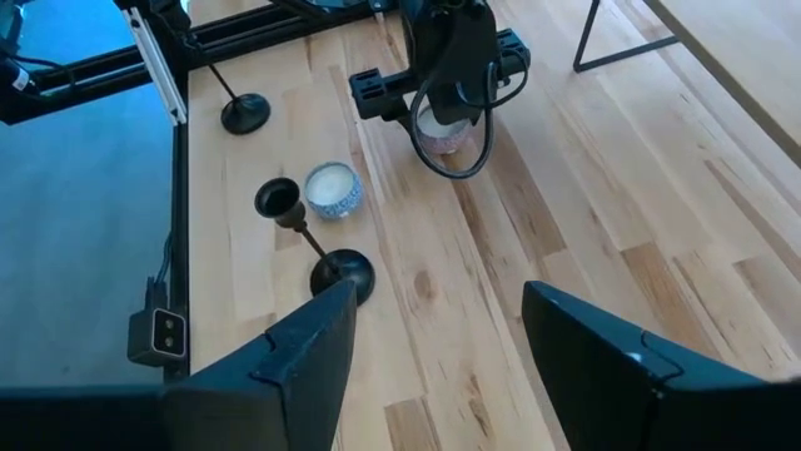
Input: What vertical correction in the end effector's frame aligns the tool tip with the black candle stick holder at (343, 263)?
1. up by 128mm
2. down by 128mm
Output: 2.
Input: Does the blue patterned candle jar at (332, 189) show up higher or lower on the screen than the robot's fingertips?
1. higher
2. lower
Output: 1.
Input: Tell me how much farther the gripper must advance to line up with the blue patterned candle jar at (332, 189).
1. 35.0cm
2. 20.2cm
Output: 1.
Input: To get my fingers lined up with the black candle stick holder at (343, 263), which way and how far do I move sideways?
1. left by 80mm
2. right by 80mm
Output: 1.
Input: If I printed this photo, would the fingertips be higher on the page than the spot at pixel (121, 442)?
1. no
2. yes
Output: 2.
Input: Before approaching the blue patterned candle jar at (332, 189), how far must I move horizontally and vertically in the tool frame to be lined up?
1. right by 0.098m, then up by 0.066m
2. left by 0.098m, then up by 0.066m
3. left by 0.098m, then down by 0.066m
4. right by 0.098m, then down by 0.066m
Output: 3.
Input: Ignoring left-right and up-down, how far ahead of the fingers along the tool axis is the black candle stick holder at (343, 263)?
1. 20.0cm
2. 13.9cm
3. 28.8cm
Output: 3.
